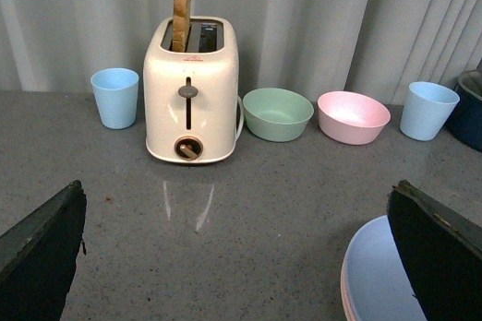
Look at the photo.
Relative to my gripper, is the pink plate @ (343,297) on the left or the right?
right

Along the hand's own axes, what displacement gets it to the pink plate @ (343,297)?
right by 4.8 inches, down by 9.5 inches, forward by 5.1 inches

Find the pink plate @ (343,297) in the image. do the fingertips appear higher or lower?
higher

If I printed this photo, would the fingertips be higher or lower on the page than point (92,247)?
higher

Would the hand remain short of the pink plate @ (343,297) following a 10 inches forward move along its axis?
no

